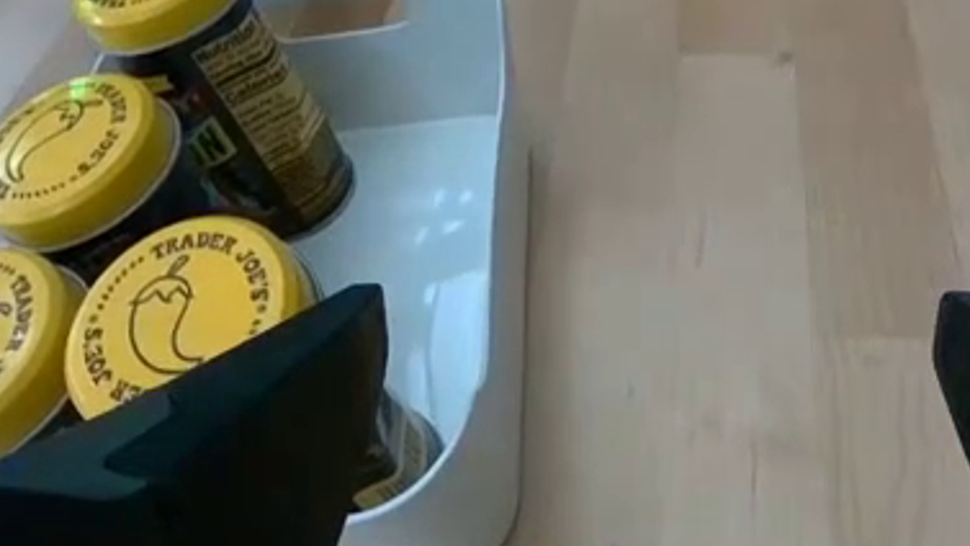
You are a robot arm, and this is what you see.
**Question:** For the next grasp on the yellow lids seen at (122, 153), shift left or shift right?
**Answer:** left

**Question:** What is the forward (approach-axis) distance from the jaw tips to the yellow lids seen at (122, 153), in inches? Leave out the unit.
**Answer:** 3.6

